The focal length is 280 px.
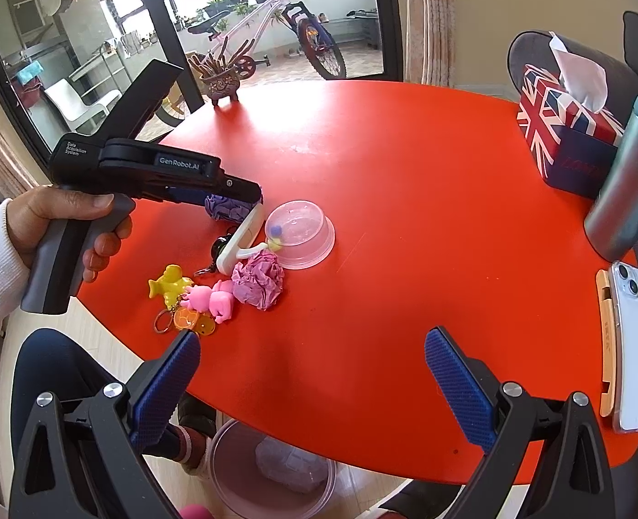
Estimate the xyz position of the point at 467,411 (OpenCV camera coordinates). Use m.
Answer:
(0.050, 0.051, 0.074)

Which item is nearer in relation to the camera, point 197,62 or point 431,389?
point 431,389

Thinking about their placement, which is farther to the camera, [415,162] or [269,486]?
[269,486]

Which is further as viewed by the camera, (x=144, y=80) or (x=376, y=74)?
(x=376, y=74)

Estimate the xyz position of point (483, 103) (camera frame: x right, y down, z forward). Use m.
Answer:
(0.266, -0.247, 0.344)

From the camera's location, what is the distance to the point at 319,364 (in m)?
0.18

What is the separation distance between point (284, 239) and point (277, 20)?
1694 millimetres

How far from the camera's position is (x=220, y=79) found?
429 mm

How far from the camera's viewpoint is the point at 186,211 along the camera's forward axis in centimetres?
29.7

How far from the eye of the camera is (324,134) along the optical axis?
338 mm

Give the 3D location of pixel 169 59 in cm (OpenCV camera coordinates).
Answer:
(-71.2, -95.6, 94.7)

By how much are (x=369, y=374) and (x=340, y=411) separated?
0.03m

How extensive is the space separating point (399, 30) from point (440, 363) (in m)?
1.59

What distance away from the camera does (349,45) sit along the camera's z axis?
213.2cm

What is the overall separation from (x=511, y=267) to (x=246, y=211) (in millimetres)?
236

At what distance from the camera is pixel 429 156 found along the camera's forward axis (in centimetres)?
28.2

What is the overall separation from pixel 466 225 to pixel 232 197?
20.0 centimetres

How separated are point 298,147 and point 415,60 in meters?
1.21

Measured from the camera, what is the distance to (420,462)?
0.421ft

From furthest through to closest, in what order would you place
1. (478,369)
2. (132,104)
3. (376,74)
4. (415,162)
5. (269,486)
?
(376,74), (269,486), (415,162), (132,104), (478,369)

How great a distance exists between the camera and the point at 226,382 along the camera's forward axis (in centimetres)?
17.9

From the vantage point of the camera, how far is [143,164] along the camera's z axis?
0.461 ft

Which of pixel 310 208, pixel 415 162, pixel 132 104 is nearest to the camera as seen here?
pixel 132 104
